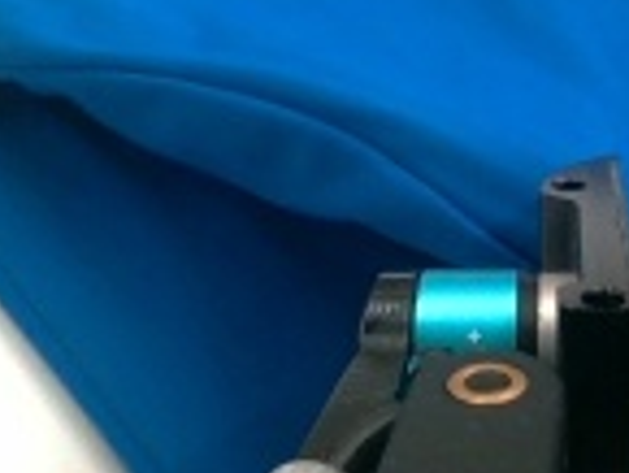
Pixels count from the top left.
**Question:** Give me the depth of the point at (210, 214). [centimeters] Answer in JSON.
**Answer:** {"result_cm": 18.2}

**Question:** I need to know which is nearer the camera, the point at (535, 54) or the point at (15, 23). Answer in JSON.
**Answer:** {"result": "point at (15, 23)"}

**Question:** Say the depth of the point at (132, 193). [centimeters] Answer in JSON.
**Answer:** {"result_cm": 18.4}

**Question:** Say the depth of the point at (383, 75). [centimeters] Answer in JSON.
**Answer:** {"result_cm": 18.5}

